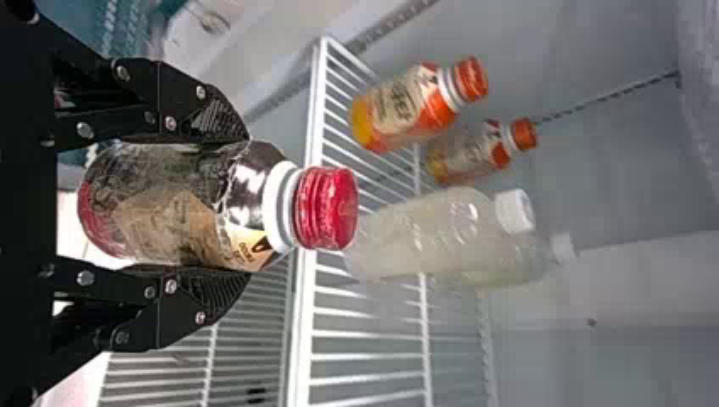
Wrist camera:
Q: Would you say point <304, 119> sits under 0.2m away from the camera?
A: No
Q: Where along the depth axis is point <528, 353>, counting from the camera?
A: 48.0cm
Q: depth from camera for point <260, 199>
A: 15.7cm
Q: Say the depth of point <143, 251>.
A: 17.3cm
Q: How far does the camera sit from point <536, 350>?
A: 47.5cm
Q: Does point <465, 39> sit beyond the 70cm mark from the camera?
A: No
